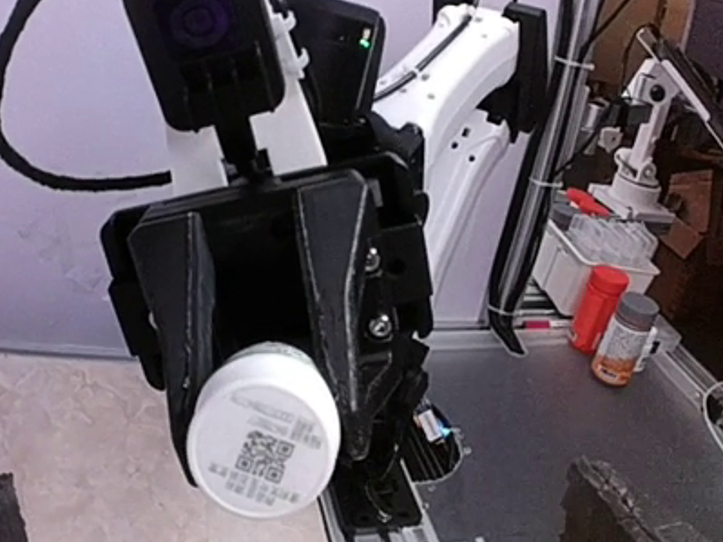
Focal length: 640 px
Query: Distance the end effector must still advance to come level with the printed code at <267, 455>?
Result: 0.8 cm
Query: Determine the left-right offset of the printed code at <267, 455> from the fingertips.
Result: left 0.4 cm
